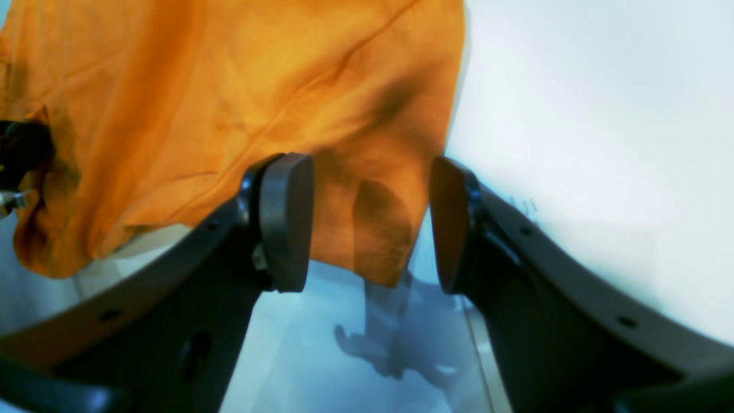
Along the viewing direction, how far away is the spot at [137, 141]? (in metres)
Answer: 0.188 metres
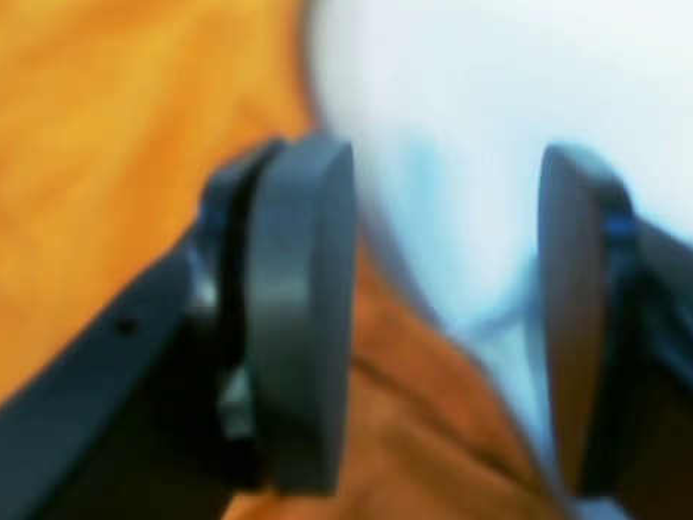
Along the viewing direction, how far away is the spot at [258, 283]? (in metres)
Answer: 0.088 metres
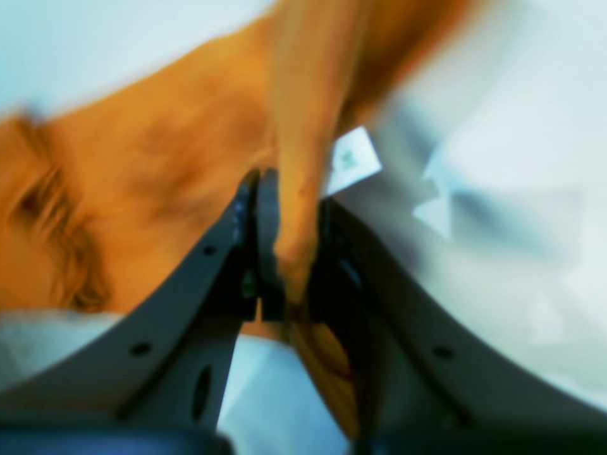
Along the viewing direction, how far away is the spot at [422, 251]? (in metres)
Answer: 0.160 metres
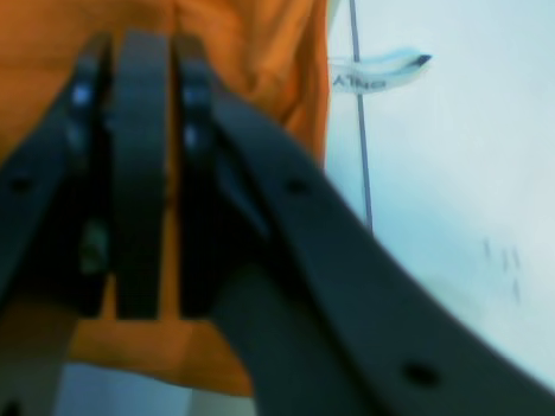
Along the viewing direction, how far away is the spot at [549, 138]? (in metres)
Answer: 0.185 metres
